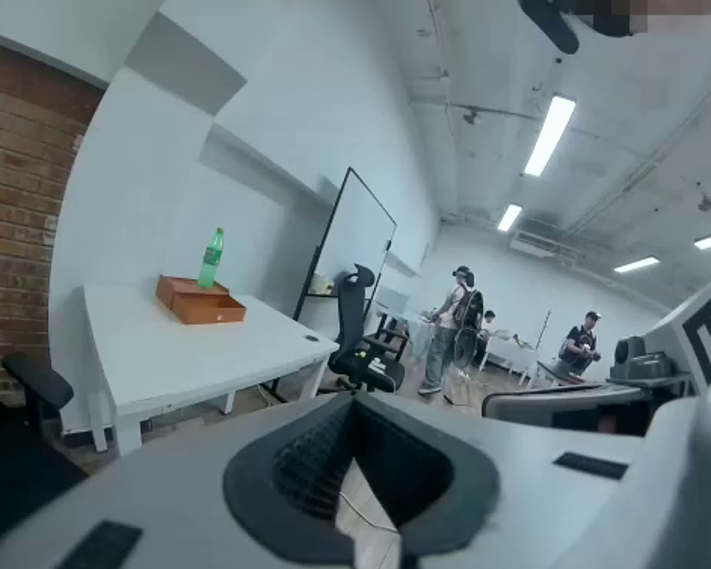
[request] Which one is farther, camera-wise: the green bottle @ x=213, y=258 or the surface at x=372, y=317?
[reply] The surface at x=372, y=317.
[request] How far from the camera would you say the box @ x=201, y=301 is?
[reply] ~0.74 meters.
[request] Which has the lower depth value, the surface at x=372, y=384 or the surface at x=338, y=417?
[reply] The surface at x=338, y=417.
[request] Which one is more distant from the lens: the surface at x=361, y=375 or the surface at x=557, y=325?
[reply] The surface at x=557, y=325.
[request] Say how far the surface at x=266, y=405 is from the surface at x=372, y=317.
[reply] ~2.16 meters.
